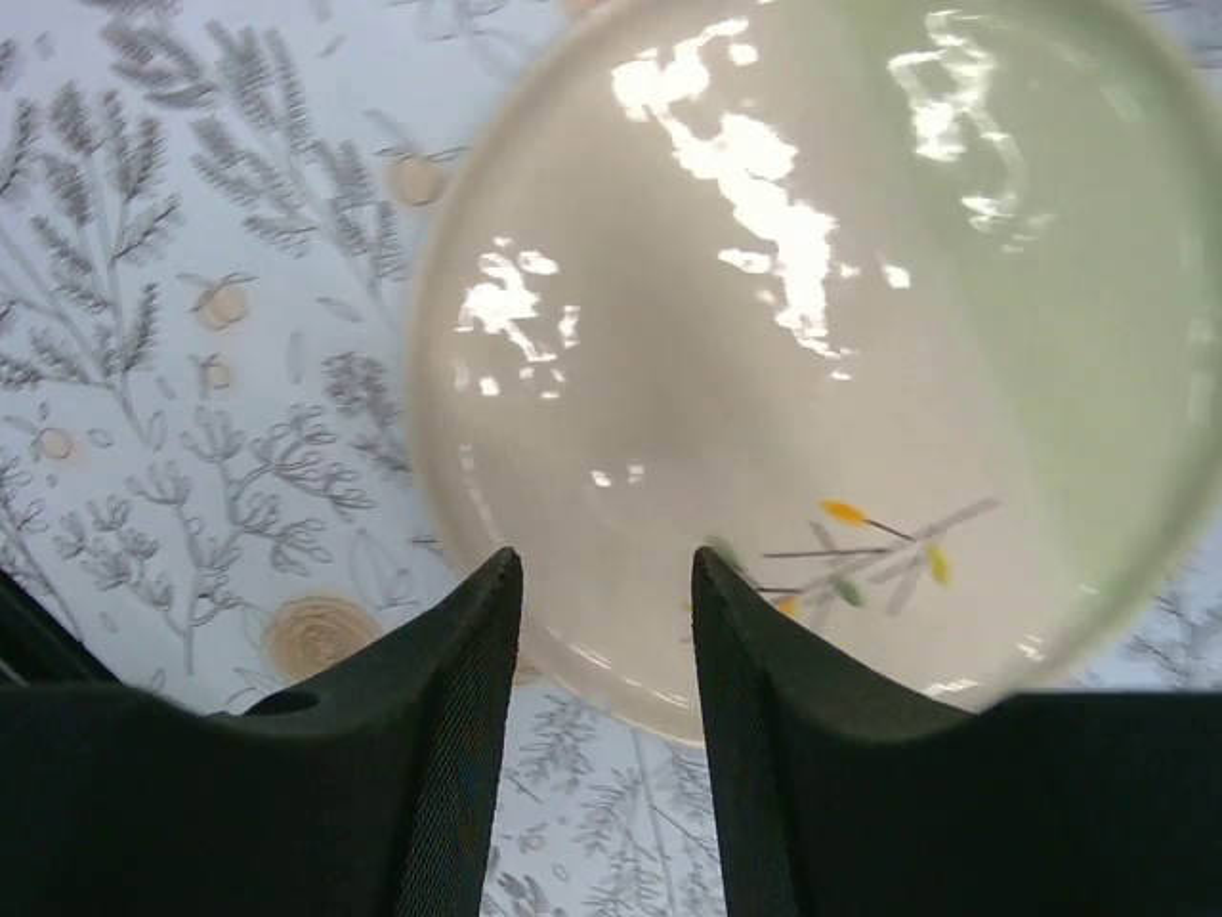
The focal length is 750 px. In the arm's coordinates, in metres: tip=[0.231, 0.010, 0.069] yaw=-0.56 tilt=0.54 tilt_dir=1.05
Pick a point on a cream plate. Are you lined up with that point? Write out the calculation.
Cream plate: at (829, 291)
Spot straight below the gripper: (612, 464)
Gap right in the image: about 0.054 m
Gap up in the image: about 0.047 m
Image right, in the arm's axes = (cos(yaw), sin(yaw)) = (cos(-0.56), sin(-0.56)) = (0.847, -0.531)
Image up, in the arm's axes = (-sin(yaw), cos(yaw)) = (0.531, 0.847)
Move = gap right * image right + gap up * image up = 0.054 * (0.847, -0.531) + 0.047 * (0.531, 0.847) = (0.071, 0.011) m
New position = tip + move = (0.231, 0.010) + (0.071, 0.011) = (0.302, 0.021) m
Distance to move = sqrt(0.071^2 + 0.011^2) = 0.072 m
Lined up (within 0.02 m)? 0.072 >= 0.02, so no
